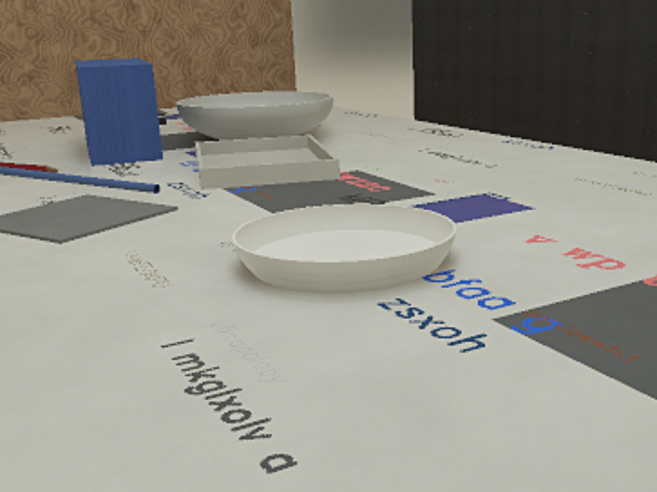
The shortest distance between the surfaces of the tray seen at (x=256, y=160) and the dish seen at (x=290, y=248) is 159 mm.
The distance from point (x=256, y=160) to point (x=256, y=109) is 80 mm.
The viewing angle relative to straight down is 74°.
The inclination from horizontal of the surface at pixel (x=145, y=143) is 90°.
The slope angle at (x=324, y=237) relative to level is 2°.
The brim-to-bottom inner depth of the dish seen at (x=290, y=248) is 13 mm.
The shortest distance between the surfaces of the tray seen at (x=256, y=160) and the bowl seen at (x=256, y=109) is 27 mm.
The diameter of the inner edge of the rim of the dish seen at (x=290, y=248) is 111 mm.
